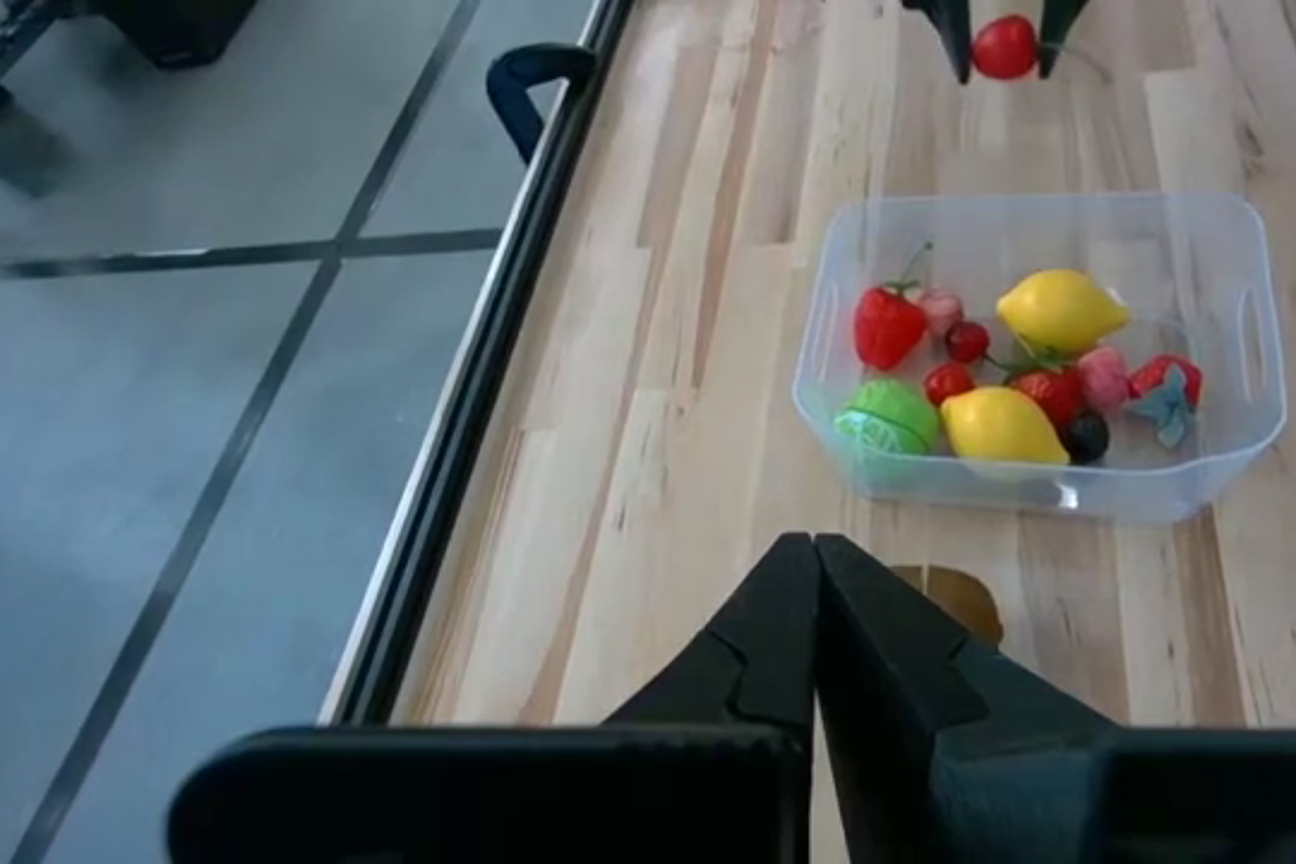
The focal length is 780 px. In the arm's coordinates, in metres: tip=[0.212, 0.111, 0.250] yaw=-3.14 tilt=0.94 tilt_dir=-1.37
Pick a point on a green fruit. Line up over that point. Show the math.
Green fruit: at (889, 411)
Going straight down, the gripper lands at: (944, 808)
Offset right in the image: about -0.003 m
Offset up in the image: about 0.180 m
Image right, in the arm's axes = (cos(yaw), sin(yaw)) = (cos(-3.14), sin(-3.14)) = (-1.000, -0.002)
Image up, in the arm's axes = (-sin(yaw), cos(yaw)) = (0.002, -1.000)
Move = offset right * image right + offset up * image up = -0.003 * (-1.000, -0.002) + 0.180 * (0.002, -1.000) = (0.003, -0.180) m
Goal = tip + move = (0.212, 0.111) + (0.003, -0.180) = (0.215, -0.069) m
Distance to move = sqrt(0.003^2 + (-0.180)^2) = 0.180 m
Lined up already (within 0.02 m)? 0.180 >= 0.02, so no
